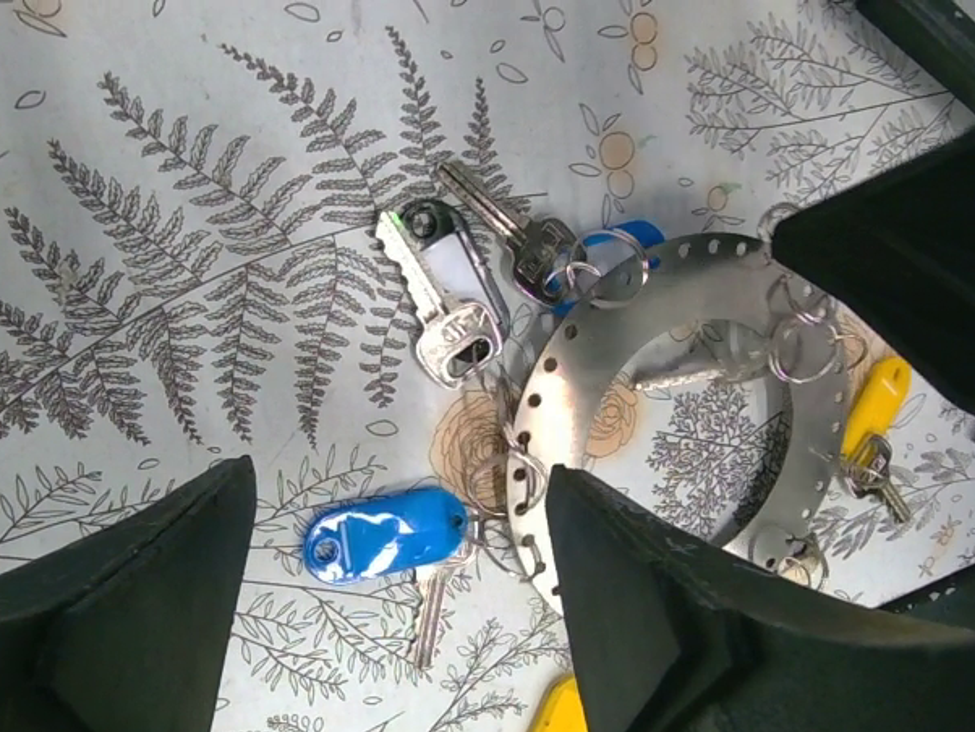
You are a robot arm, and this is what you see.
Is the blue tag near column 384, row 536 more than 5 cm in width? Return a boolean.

false

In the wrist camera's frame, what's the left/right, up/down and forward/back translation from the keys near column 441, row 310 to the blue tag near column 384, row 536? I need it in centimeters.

left by 1.6 cm, down by 6.4 cm and forward by 0.3 cm

